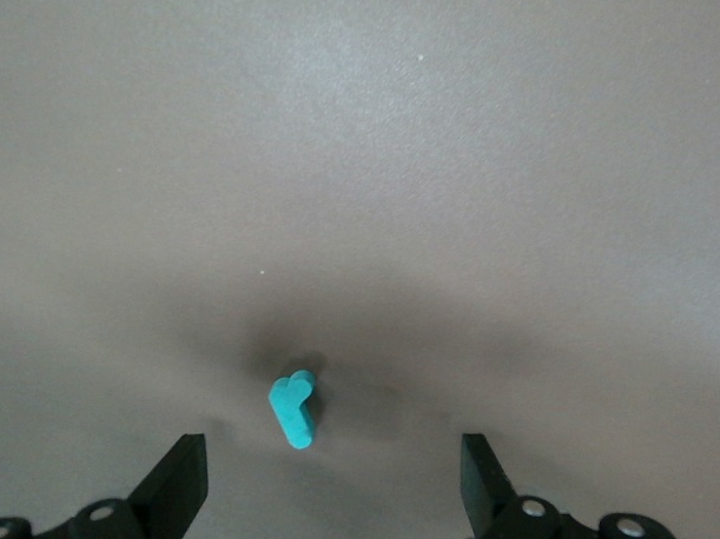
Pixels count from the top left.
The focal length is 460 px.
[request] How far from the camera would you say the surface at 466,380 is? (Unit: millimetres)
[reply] 170 mm
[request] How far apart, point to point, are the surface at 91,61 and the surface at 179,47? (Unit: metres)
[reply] 0.030 m
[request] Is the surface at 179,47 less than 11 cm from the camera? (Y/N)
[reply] N
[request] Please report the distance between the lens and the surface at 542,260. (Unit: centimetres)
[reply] 16.4 cm
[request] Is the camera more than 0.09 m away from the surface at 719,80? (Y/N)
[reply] Y
